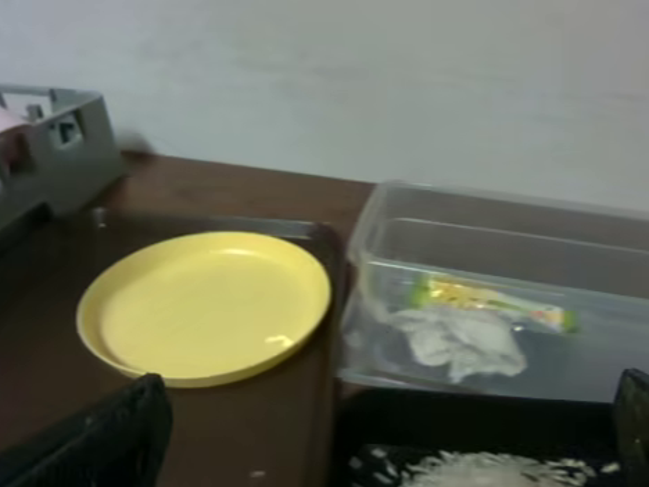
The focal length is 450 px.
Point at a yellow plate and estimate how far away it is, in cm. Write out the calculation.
Location: (207, 305)
Opposite edges: (79, 330), (328, 289)
Apparent size = √((328 − 79)² + (330 − 289)²) = 252 px
Real size ≈ 18.7 cm
Distance = focal length × real size / apparent size = 450 × 18.7 / 252 = 33.4 cm
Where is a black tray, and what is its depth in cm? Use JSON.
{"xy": [24, 376], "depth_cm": 29.6}
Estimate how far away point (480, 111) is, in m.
0.55
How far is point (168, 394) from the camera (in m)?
0.29
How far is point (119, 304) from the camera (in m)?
0.36
